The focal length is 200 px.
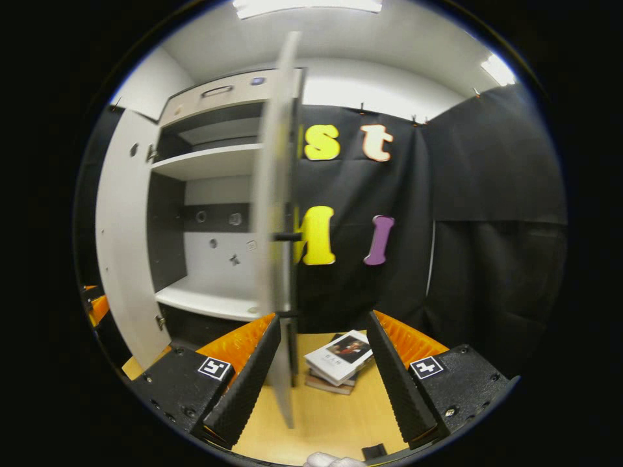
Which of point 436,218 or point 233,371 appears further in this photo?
point 436,218

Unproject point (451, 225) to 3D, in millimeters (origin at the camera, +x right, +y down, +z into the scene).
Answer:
(752, -67, 859)

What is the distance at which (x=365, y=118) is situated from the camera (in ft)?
3.128

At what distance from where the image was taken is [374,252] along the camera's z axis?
1007mm

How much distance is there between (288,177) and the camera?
0.413 meters

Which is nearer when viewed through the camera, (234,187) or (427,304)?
(234,187)

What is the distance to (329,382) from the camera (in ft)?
1.442

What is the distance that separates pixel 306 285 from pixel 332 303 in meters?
0.186

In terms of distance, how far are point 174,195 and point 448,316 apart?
1488 millimetres

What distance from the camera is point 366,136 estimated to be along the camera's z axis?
965 millimetres

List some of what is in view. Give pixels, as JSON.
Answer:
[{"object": "table", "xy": [326, 415]}, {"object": "dark handle", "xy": [286, 236]}]

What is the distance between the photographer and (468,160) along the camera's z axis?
2.182 ft

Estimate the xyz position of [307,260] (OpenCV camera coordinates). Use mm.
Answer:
(-20, 153, 976)

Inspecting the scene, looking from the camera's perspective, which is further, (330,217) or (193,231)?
(330,217)

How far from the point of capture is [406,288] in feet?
3.355

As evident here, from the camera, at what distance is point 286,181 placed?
41.0 cm

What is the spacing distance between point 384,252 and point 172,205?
3.468 ft

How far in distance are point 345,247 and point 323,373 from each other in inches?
27.10
